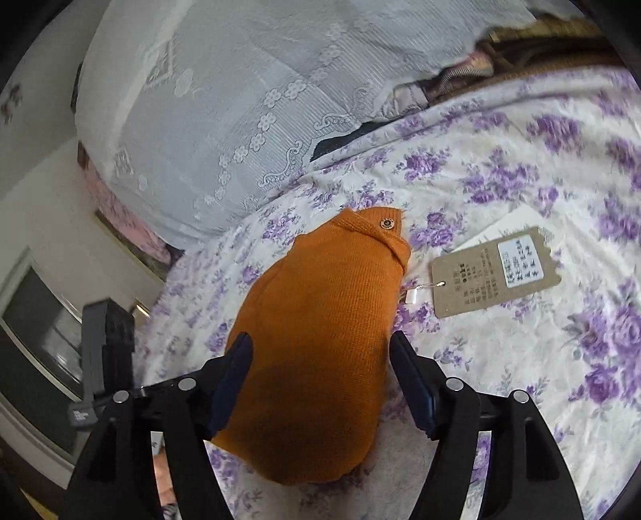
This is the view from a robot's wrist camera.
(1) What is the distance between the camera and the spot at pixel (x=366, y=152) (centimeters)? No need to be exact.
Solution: 32 centimeters
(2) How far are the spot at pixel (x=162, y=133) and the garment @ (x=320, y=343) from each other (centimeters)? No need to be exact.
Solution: 79 centimeters
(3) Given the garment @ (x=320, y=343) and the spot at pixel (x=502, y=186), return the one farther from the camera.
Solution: The spot at pixel (x=502, y=186)
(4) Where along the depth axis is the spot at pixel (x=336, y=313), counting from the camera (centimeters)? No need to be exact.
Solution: 14 centimeters
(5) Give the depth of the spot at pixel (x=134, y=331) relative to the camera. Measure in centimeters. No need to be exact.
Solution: 21 centimeters
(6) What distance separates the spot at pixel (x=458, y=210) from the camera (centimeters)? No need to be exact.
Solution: 18 centimeters
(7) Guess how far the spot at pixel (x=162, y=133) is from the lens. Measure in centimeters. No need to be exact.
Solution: 54 centimeters
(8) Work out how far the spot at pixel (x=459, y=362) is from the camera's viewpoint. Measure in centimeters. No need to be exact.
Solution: 11 centimeters
